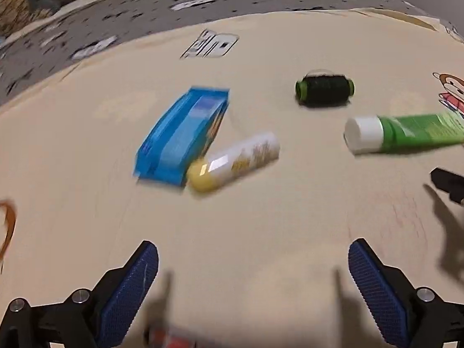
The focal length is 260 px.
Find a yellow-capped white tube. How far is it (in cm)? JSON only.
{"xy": [234, 163], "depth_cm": 16.6}
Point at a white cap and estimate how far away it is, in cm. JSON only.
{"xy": [364, 134], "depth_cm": 17.6}
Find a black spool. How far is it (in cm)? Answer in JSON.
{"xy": [323, 92], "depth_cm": 21.1}
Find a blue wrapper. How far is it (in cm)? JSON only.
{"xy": [182, 136], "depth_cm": 17.5}
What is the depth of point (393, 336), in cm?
6.3
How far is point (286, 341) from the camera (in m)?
0.11
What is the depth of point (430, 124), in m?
0.20
